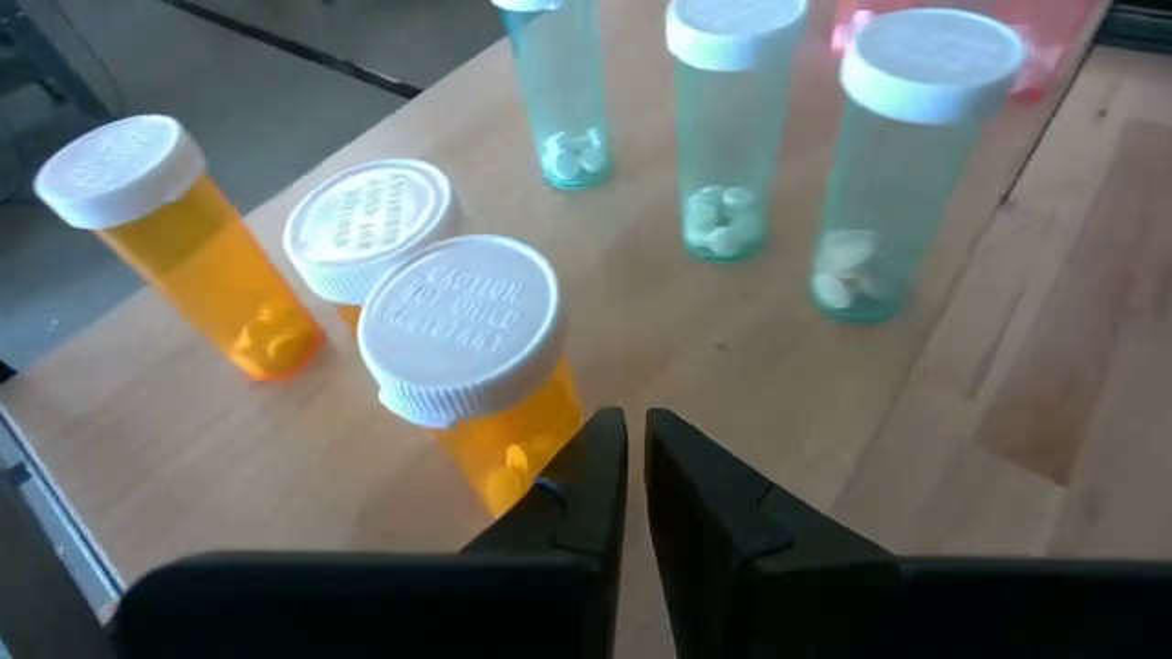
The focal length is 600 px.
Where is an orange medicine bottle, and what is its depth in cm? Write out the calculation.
Position in the image: (462, 326)
Opposite edges: (416, 423), (557, 282)
Size in pixels = sqrt((557 - 416)**2 + (423 - 282)**2) = 199 px
Physical size ~ 2.8 cm
Depth = focal length * physical size / size in pixels = 600 * 2.8 / 199 = 8.4 cm
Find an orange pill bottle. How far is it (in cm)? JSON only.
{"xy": [123, 183], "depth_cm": 10.4}
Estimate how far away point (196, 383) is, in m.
0.153
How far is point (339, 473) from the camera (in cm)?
13.2
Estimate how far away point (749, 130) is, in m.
0.127
